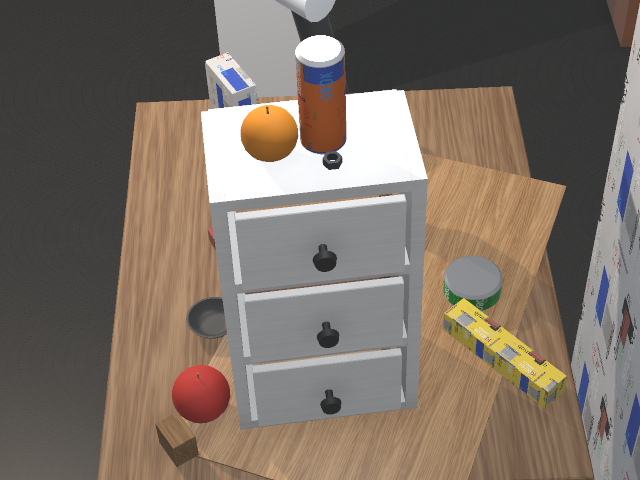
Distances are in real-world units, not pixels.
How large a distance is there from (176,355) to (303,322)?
325mm

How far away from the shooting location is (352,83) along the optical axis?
11.792 ft

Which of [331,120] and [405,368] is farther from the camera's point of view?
[405,368]

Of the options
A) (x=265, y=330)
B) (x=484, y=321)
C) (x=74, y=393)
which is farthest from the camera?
(x=74, y=393)

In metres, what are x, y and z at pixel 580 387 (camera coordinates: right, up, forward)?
(0.557, -0.315, 2.681)

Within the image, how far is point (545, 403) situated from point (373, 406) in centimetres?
23.3

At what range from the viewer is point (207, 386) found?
165.9 centimetres

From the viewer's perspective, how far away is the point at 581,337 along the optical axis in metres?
2.647

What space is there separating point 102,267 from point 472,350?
1571 millimetres

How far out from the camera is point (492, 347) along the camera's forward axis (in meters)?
1.728

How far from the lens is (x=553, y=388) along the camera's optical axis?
168.1 cm

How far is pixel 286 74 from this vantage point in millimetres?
3440

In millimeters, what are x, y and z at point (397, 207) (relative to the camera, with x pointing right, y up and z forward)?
(87, 36, 1401)

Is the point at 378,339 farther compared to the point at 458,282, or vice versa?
the point at 458,282

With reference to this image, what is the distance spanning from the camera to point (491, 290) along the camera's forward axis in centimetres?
180.3

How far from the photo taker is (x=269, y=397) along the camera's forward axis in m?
1.630

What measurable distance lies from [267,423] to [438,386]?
24.5cm
